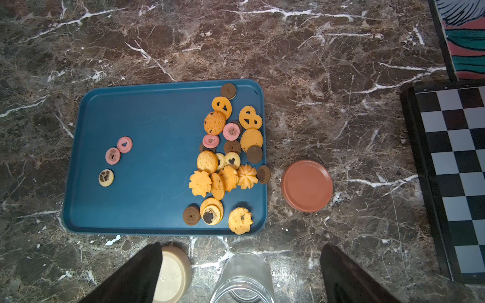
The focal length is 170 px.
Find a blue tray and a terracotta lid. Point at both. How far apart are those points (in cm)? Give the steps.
Blue tray: pixel (157, 209), depth ≈ 31.0 cm
Terracotta lid: pixel (306, 185), depth ≈ 28.2 cm
Gap across the image ≈ 26.5 cm
Depth gap = 31.0 − 28.2 = 2.8 cm
Total distance = √(gap across the image² + depth gap²) = √(26.5² + 2.8²) = 26.6 cm
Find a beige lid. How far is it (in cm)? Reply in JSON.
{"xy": [173, 275], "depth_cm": 27.8}
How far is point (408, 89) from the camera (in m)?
0.295
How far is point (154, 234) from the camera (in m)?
0.293
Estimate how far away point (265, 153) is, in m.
0.303
